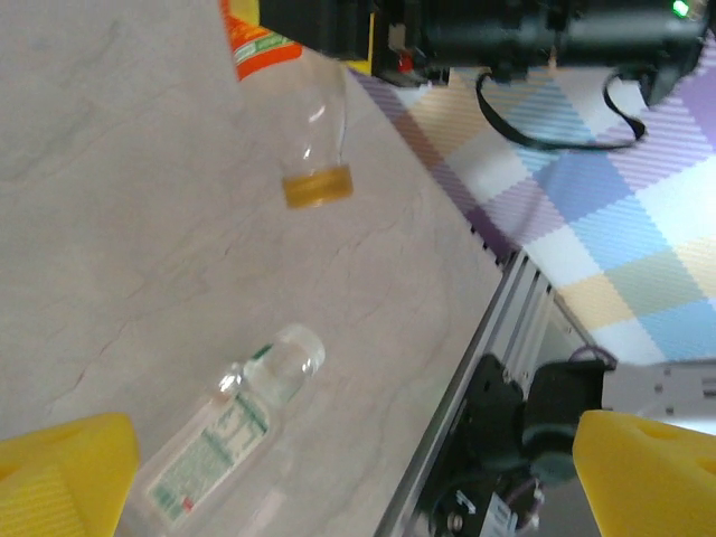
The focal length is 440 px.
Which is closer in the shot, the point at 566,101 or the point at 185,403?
the point at 185,403

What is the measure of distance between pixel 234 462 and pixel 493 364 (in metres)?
0.342

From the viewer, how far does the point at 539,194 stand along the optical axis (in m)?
0.600

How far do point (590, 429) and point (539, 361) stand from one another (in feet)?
1.752

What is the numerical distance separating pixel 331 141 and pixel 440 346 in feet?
0.979

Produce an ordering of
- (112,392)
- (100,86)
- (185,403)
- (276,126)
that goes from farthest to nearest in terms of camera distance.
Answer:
(100,86) → (185,403) → (112,392) → (276,126)

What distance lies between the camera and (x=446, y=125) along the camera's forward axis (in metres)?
0.613

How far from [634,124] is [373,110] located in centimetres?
30.6

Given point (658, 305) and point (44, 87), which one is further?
point (658, 305)

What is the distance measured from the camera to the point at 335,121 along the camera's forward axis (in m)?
0.235

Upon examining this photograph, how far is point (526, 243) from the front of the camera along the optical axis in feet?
2.135

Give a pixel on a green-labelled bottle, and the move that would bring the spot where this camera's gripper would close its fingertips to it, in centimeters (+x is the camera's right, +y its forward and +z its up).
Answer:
(219, 448), offset (-7.4, 15.0, -6.4)

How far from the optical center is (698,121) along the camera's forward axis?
470 millimetres

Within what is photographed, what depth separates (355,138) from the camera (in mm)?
513

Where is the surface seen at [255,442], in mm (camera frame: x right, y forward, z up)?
(-56, 257, -101)

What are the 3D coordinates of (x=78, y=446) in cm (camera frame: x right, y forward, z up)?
(-4.7, 7.5, -3.0)

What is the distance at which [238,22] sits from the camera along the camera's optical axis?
0.215m

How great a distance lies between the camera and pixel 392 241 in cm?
48.5
